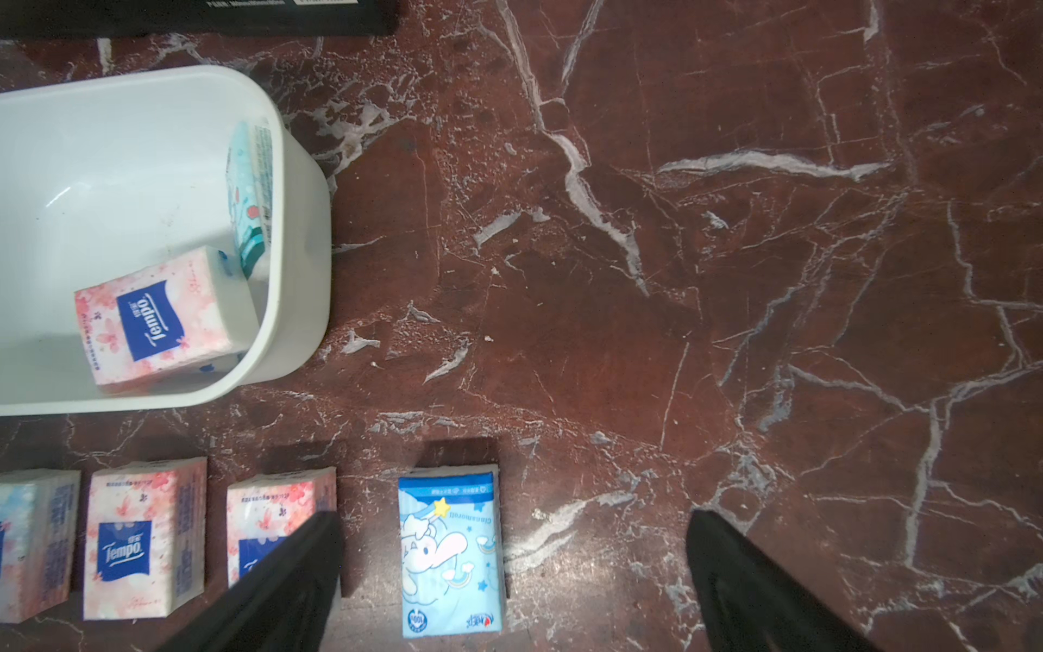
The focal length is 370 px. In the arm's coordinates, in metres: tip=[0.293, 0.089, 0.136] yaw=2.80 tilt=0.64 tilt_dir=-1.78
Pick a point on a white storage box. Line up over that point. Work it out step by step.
White storage box: pixel (293, 226)
Where the gripper would land: (534, 448)
Gap right in the image ~ -0.121 m
Gap up in the image ~ 0.108 m
Image right, in the arm's axes = (cos(yaw), sin(yaw)) = (cos(2.80), sin(2.80)) = (-0.942, 0.335)
Image up, in the arm's axes = (-sin(yaw), cos(yaw)) = (-0.335, -0.942)
Move = gap right * image right + gap up * image up = -0.121 * (-0.942, 0.335) + 0.108 * (-0.335, -0.942) = (0.078, -0.142) m
Target = tip + move = (0.293, 0.089) + (0.078, -0.142) = (0.371, -0.053) m
Distance to move = sqrt(0.078**2 + (-0.142)**2) = 0.162 m
Lined up before the move (within 0.02 m)? 0.162 >= 0.02, so no
